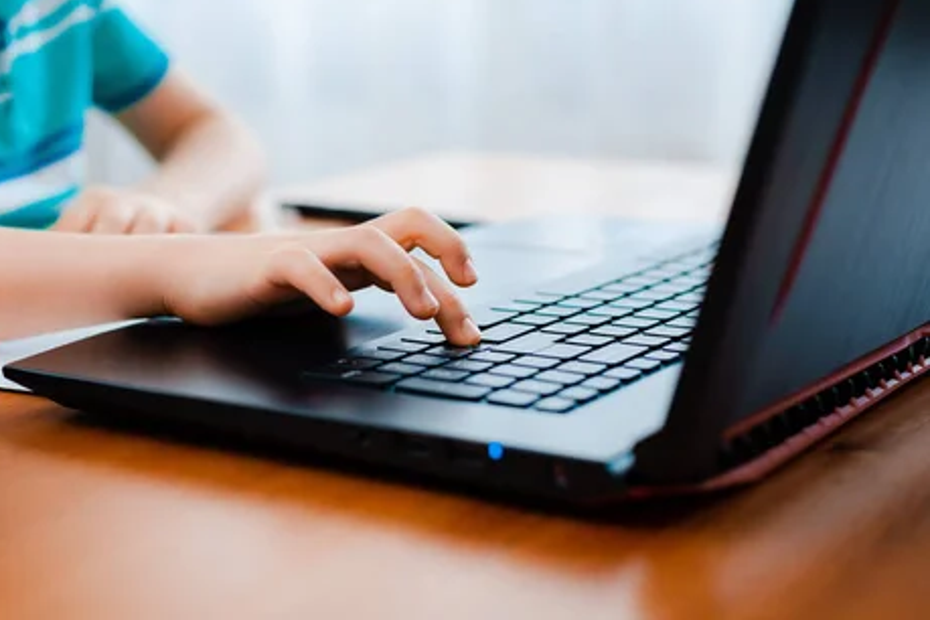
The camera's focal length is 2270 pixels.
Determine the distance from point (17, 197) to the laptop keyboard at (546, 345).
~57.7 centimeters

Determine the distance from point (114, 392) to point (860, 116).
~34.6 centimeters

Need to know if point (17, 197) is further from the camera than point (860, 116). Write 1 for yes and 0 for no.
1

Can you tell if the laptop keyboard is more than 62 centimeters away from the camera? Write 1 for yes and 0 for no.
1

